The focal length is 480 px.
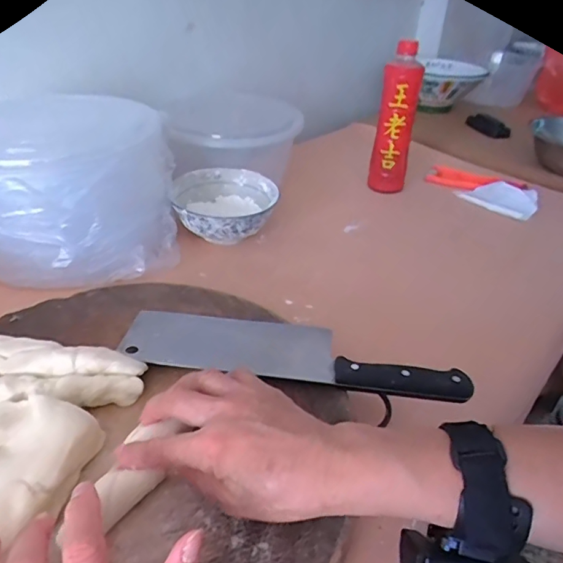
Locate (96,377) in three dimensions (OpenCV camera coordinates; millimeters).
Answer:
(-139, 72, 362)

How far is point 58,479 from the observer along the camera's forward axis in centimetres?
29.6

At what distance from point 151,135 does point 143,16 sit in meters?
0.318

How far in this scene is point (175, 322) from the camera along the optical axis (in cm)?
44.2

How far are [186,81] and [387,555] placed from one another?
763mm

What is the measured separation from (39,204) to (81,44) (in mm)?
322

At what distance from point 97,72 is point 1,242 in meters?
0.334

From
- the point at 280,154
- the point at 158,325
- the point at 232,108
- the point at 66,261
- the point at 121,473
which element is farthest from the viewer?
the point at 232,108

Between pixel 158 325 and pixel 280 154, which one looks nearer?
pixel 158 325

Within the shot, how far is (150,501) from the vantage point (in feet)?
1.012

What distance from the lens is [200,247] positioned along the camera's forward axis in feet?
2.073

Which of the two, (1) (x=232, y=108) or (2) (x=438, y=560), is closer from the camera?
(2) (x=438, y=560)

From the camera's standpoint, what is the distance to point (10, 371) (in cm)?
37.0

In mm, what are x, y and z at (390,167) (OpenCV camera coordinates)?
(179, -187, 792)

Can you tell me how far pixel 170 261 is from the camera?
591mm

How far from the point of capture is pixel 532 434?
27.1cm

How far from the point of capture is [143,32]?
766 mm

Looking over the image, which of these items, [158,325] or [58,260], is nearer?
[158,325]

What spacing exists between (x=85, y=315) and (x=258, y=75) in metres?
0.543

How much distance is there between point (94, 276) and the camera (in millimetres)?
558

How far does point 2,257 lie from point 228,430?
39.6 cm

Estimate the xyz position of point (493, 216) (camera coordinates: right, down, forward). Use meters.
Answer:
(0.351, -0.107, 0.792)

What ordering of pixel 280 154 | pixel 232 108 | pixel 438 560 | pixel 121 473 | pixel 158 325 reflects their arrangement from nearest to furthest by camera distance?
pixel 438 560, pixel 121 473, pixel 158 325, pixel 280 154, pixel 232 108
